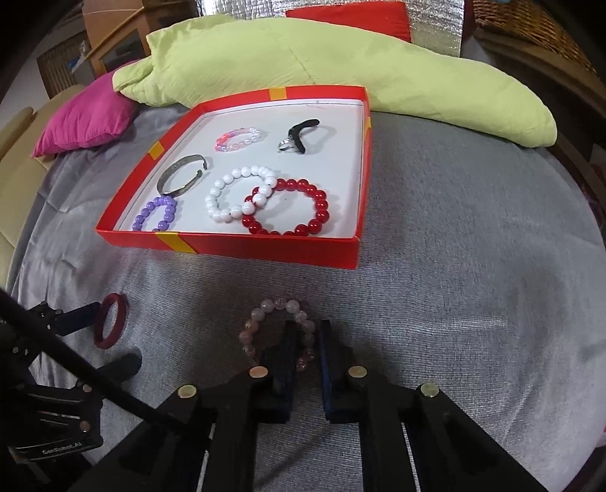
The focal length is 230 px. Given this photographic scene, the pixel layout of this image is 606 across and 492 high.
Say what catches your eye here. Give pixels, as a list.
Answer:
- pale pink bead bracelet (278,329)

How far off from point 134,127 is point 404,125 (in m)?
0.584

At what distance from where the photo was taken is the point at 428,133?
22.6cm

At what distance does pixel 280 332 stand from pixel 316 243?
54 mm

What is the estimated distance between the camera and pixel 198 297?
144mm

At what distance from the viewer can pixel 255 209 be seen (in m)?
0.169

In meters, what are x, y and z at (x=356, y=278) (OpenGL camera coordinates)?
(0.030, -0.007, -0.139)

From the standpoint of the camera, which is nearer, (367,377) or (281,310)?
(367,377)

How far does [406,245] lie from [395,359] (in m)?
0.075

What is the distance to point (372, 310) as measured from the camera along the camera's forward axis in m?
0.128

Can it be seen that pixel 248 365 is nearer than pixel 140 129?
Yes

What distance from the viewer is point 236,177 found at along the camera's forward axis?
0.193 meters

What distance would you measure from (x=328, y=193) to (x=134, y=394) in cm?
21.0

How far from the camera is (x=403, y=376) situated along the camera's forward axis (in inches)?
4.22

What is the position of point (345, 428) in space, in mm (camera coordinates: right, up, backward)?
(20, -83, -98)

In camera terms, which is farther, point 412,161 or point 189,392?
point 412,161

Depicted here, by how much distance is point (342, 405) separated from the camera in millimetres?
66

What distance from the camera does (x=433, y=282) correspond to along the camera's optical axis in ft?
0.434
